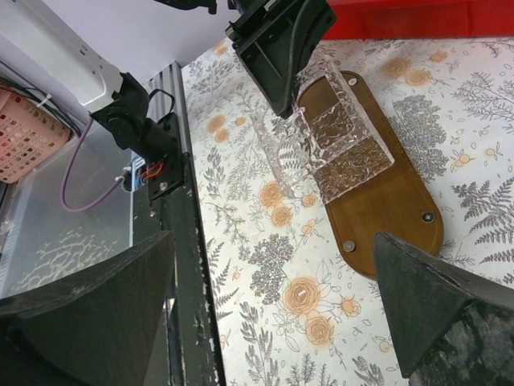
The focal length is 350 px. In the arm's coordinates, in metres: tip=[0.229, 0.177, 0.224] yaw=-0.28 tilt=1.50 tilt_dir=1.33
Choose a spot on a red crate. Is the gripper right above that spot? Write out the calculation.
Red crate: at (372, 19)
Going straight down, the gripper lands at: (389, 342)
Gap right in the image ≈ 0.066 m (as if seen from straight overhead; perspective puts the point's pixel left of the landing spot)
Gap up in the image ≈ 0.407 m
Image right, in the arm's axes = (cos(yaw), sin(yaw)) = (cos(-0.28), sin(-0.28)) = (0.961, -0.276)
Image up, in the arm's axes = (-sin(yaw), cos(yaw)) = (0.276, 0.961)
Move = gap right × image right + gap up × image up = 0.066 × (0.961, -0.276) + 0.407 × (0.276, 0.961) = (0.176, 0.373) m
New position = tip + move = (0.229, 0.177) + (0.176, 0.373) = (0.405, 0.550) m
Distance to move = √(0.176² + 0.373²) = 0.412 m
Lined up (within 0.02 m)? 0.412 ≥ 0.02, so no
